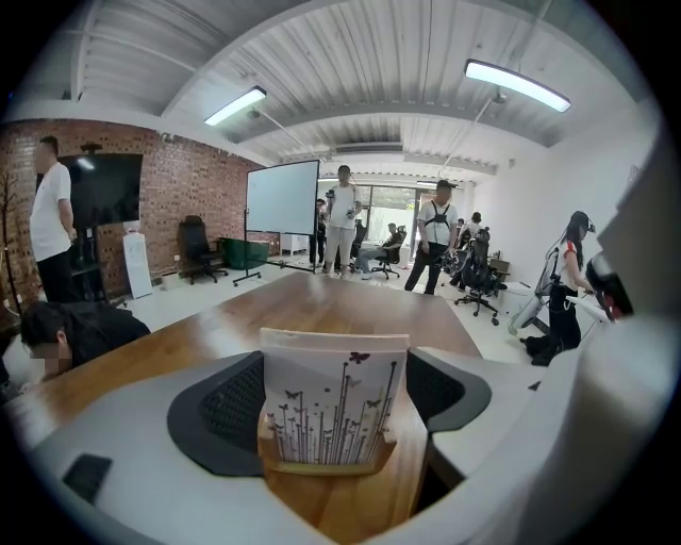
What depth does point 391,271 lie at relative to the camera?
11.805ft

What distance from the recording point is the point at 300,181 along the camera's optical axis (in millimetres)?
1801

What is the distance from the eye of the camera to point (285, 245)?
4921mm

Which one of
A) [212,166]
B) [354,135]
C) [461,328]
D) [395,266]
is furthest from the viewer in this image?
[395,266]

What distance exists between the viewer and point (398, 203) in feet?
16.166

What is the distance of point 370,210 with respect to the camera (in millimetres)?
5253

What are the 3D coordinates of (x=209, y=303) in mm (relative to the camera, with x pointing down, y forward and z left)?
(430, 1658, 1592)

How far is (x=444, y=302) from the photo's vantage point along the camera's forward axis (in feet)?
1.601

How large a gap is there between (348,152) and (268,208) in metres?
2.304

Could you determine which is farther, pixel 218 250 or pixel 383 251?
pixel 383 251

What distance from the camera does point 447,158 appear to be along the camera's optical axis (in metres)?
3.059

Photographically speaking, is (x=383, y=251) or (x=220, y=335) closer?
(x=220, y=335)

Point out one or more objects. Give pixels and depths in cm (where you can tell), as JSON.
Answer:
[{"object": "small wooden holder", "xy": [318, 471]}, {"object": "white card", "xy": [334, 396]}, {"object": "whiteboard", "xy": [282, 196], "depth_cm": 192.3}]

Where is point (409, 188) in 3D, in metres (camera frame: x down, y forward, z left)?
(-2.636, 4.714, -2.329)

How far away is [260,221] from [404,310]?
227.4 cm

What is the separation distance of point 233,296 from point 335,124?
138.02 inches

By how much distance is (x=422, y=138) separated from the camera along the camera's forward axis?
2.576 meters

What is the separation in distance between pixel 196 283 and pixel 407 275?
426.8 centimetres
